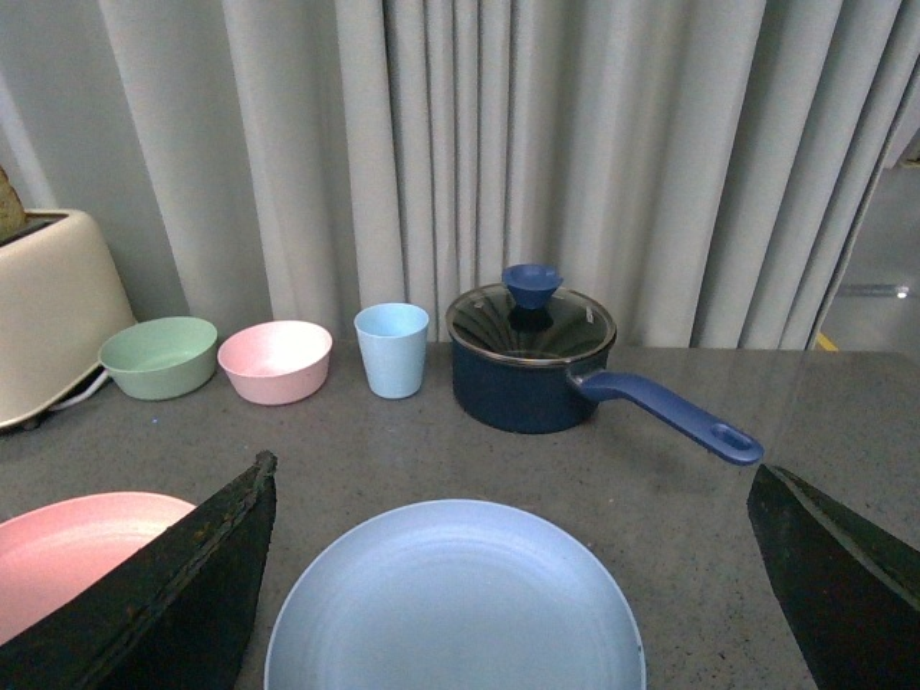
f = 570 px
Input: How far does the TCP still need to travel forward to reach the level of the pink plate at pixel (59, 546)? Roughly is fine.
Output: Around 0.21 m to go.
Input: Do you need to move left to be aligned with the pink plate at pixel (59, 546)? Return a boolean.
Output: True
